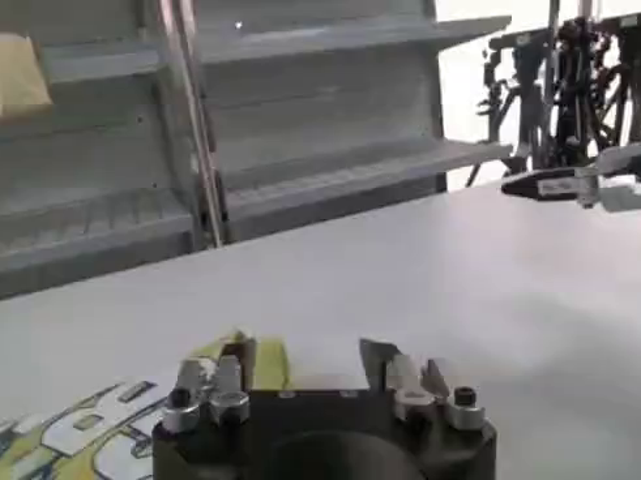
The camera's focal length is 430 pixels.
[request] Tell me the distance between the camera and pixel (394, 178).
[A] 70.6 centimeters [B] 119.8 centimeters
[reply] [B]
[request] For this image, determine the depth of pixel (166, 105).
[A] 102.2 centimeters [B] 159.0 centimeters
[reply] [A]
[request] Checking: how far is pixel (45, 144) from pixel (120, 313)?
[A] 97.9 centimeters [B] 161.0 centimeters
[reply] [A]
[request] Quick one: depth of pixel (120, 313)?
[A] 41.8 centimeters [B] 123.9 centimeters [C] 213.5 centimeters [D] 71.9 centimeters
[reply] [A]
[request] Measured from the camera, is pixel (330, 61) farther than pixel (159, 108)?
[A] No [B] Yes
[reply] [B]
[request] Say the depth of pixel (45, 144).
[A] 249.4 centimeters [B] 51.9 centimeters [C] 546.9 centimeters [D] 113.8 centimeters
[reply] [D]
